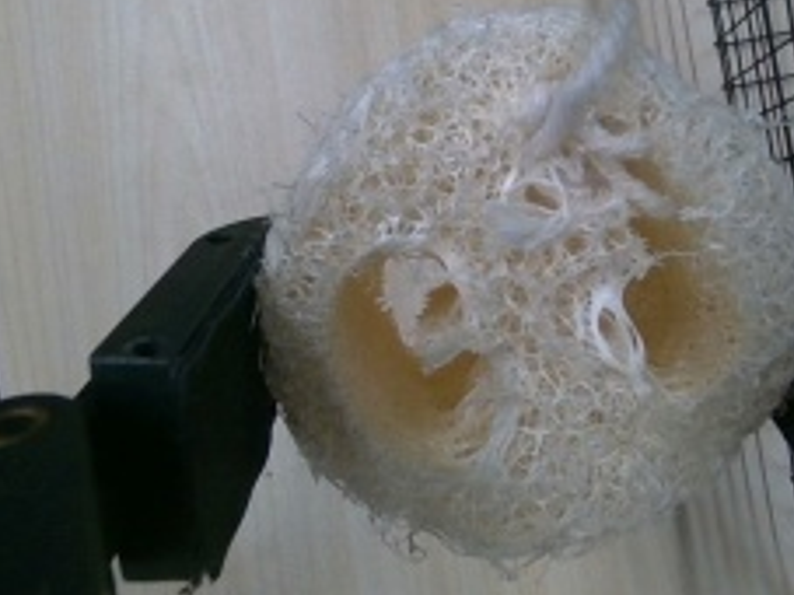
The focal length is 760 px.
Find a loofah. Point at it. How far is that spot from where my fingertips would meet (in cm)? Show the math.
Where the fingertips would meet: pixel (506, 268), depth ≈ 11.2 cm
Loofah: pixel (536, 285), depth ≈ 7.3 cm
Forward = object depth - fingertip depth = 7.3 - 11.2 = -3.9 cm
Right of the fingertips ≈ 0.0 cm
Down from the fingertips ≈ -0.1 cm
Total distance = √(forward² + right² + down²) = √((-3.9)² + 0.0² + (-0.1)²) = 3.9 cm
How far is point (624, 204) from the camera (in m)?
0.073
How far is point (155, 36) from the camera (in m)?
0.246
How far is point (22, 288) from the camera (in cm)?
24.7
